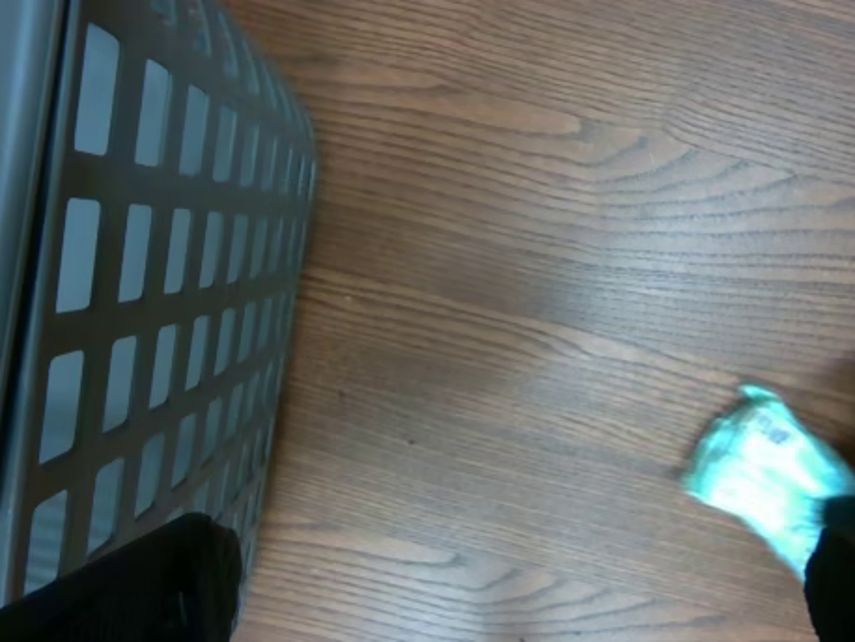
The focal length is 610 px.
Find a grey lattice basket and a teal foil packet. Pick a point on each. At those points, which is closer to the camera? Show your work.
Grey lattice basket: at (172, 183), depth ≈ 17.1 cm
Teal foil packet: at (766, 474), depth ≈ 35.1 cm
Compare the depths: 17.1 < 35.1
Answer: grey lattice basket
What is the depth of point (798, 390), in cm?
37.9
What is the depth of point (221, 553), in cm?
10.0
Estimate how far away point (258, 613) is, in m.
0.405
